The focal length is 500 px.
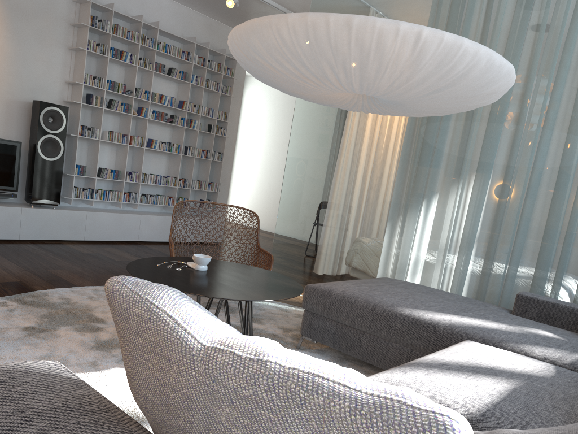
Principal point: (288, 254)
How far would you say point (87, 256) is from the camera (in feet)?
15.0

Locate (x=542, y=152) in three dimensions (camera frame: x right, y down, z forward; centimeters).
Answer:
(160, -65, 315)

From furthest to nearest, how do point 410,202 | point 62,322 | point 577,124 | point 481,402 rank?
1. point 410,202
2. point 577,124
3. point 62,322
4. point 481,402

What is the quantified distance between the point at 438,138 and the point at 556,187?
87cm

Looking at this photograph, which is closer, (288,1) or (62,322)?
(62,322)

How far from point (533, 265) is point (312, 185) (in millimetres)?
1894

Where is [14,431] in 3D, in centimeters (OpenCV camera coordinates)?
(-32, 20, 57)

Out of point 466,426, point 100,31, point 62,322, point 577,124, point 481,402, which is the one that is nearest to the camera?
point 466,426

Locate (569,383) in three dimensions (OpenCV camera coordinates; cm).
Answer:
(98, 45, 175)

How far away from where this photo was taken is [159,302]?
0.57 metres

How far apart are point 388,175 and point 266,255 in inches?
45.0

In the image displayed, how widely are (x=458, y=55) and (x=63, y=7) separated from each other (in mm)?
4408

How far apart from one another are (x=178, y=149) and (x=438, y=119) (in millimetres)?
3434

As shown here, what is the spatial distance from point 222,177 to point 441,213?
156 inches

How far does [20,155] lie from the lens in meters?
4.72

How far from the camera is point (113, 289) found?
1.98ft

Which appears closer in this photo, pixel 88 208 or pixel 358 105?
pixel 358 105

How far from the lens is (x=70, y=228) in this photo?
16.6 ft

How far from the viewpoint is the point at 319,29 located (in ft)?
6.51

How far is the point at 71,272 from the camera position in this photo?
3912 millimetres

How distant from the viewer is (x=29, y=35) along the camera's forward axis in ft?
15.5

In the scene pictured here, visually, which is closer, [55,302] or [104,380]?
[104,380]

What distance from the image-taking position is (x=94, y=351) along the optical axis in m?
2.44
